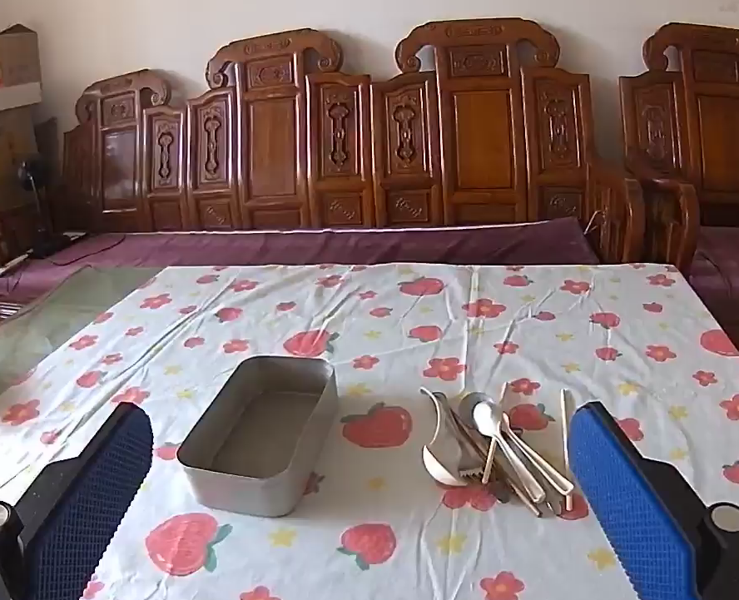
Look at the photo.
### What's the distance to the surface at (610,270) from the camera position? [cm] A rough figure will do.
89 cm

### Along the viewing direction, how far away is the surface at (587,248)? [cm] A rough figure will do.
127 cm

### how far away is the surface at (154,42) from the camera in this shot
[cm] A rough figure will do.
172 cm

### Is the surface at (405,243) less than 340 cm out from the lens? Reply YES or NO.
YES

